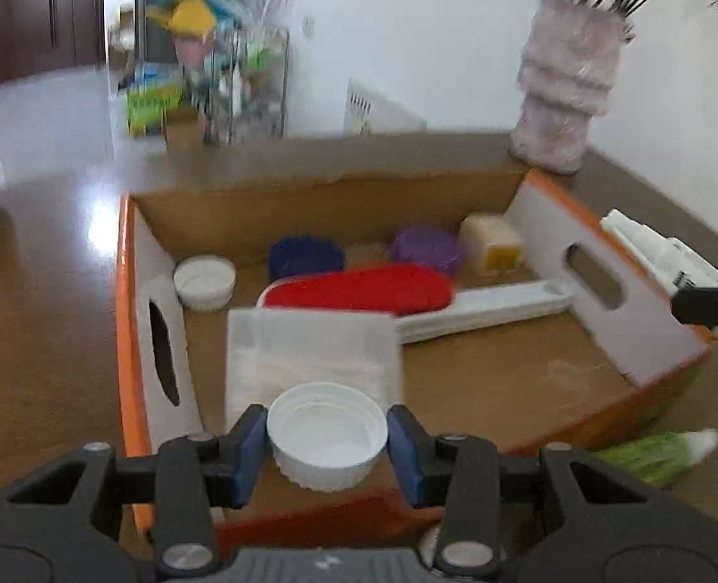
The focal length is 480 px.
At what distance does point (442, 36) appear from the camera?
3.521 feet

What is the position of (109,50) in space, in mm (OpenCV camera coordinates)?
(-2123, -2112, 3356)

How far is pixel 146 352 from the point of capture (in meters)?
0.20

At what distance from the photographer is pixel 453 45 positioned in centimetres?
104.9

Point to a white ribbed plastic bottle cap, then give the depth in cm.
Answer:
(327,440), 14.6 cm

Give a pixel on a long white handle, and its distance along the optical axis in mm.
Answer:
(499, 306), 317 mm

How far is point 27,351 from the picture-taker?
253mm

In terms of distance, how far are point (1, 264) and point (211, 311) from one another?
0.20 meters

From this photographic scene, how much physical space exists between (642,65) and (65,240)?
840 millimetres

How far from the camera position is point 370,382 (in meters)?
0.23

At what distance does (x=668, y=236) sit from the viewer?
1.727ft

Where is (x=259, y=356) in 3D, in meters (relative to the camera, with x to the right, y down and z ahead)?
(-0.046, 0.030, 0.218)

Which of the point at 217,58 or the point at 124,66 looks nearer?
the point at 217,58

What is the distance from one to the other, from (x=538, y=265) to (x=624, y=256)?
0.09m

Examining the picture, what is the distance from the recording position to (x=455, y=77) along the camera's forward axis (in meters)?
1.07

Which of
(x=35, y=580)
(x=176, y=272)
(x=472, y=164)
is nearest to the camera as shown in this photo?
(x=35, y=580)

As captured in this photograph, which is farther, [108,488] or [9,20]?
[9,20]

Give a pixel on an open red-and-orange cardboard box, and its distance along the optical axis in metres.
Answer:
(646,321), 0.295 metres

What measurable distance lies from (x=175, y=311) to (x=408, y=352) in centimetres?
14.8

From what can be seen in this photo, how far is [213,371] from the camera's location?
26.7 cm
